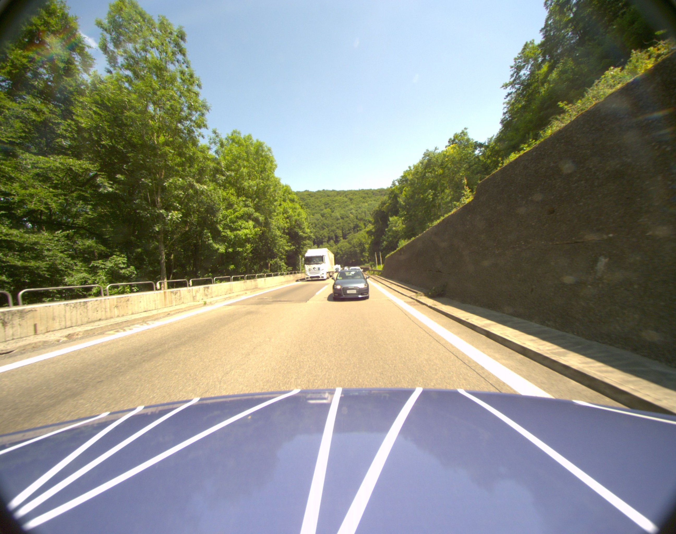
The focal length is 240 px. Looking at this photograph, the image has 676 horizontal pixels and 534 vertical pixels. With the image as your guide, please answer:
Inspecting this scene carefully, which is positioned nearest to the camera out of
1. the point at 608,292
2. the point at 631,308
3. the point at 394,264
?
the point at 631,308

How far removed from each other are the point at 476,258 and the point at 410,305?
2794 mm

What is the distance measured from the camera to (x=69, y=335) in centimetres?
617

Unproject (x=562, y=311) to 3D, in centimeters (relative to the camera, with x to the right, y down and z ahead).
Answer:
(416, 79, 443)

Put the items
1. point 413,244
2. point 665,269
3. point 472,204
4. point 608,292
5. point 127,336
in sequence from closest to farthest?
point 665,269 → point 608,292 → point 127,336 → point 472,204 → point 413,244

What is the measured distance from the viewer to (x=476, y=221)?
8.63 meters

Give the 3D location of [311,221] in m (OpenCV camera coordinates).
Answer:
(-5.47, -9.36, 46.08)

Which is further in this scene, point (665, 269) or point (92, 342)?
point (92, 342)

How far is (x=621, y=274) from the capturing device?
143 inches

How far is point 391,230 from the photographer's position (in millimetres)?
77563

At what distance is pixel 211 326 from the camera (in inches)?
290

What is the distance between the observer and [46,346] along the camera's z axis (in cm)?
532

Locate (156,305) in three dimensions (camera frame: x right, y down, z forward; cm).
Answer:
(-716, 142, 931)

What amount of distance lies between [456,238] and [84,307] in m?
12.8

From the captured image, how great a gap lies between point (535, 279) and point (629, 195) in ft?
6.69

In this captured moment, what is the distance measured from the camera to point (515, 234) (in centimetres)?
630

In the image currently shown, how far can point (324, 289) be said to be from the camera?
59.5 feet

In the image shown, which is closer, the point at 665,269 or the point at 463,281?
the point at 665,269

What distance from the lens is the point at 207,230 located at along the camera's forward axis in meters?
19.0

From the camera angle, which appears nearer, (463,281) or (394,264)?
(463,281)

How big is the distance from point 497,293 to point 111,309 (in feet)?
38.0

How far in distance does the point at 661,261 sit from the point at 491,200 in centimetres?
538

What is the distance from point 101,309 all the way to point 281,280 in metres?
18.8
